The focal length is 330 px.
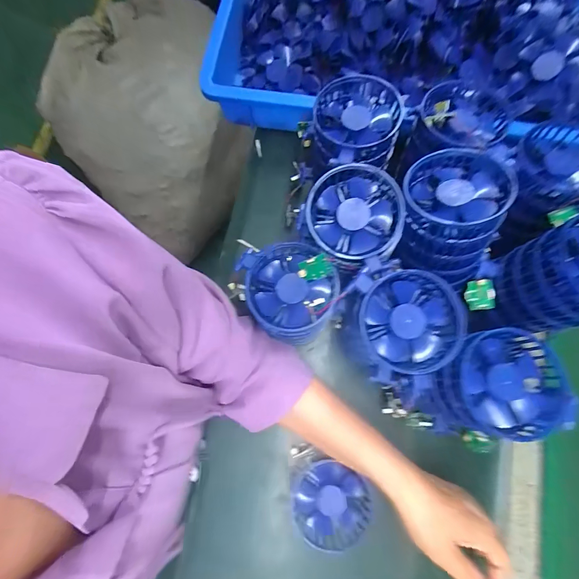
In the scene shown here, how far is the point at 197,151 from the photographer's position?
3.102 ft

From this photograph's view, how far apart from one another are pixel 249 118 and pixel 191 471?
465 mm

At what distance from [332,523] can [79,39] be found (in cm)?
141.1

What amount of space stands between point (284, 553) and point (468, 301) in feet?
1.155

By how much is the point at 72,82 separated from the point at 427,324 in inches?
47.38

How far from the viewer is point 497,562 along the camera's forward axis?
0.302 m

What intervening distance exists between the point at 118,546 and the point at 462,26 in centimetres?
63.2

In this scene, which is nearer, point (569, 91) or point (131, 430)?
point (131, 430)

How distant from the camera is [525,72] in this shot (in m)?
0.406

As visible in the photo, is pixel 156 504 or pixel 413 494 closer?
pixel 156 504

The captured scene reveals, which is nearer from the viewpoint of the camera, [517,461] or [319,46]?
[517,461]

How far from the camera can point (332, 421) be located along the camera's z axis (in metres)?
0.333

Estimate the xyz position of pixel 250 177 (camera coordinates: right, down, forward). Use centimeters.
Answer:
(-6.8, -19.4, 56.7)

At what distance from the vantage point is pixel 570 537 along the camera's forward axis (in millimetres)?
467

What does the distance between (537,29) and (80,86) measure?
44.62 inches

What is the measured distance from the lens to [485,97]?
41.4cm

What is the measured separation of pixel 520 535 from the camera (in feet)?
1.222

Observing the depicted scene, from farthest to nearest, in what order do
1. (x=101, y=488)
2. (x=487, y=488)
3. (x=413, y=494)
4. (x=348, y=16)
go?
(x=348, y=16) → (x=487, y=488) → (x=413, y=494) → (x=101, y=488)

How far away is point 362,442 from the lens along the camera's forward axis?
329 mm

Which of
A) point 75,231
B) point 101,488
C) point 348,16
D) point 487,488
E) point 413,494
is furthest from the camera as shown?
point 348,16

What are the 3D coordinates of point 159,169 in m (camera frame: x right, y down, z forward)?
(-0.419, -0.386, 1.050)

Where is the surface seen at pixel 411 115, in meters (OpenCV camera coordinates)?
(0.143, -0.203, 0.381)

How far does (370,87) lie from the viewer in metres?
0.355
